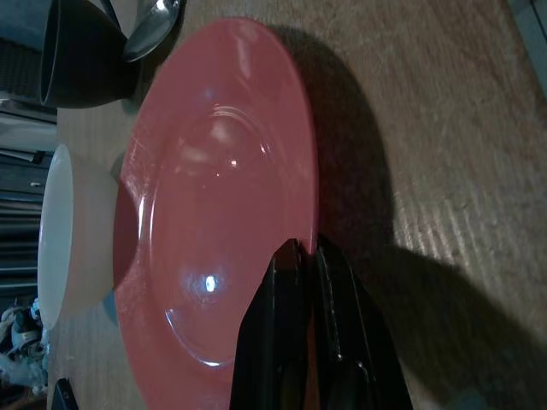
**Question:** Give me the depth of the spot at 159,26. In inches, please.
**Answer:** roughly 9.7 in

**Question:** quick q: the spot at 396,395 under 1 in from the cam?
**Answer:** no

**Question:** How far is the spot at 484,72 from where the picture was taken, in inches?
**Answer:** roughly 3.6 in

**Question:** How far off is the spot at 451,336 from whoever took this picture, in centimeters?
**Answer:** roughly 9.2 cm

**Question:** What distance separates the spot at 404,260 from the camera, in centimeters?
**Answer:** roughly 10.4 cm

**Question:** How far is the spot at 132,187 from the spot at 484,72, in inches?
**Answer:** roughly 8.6 in

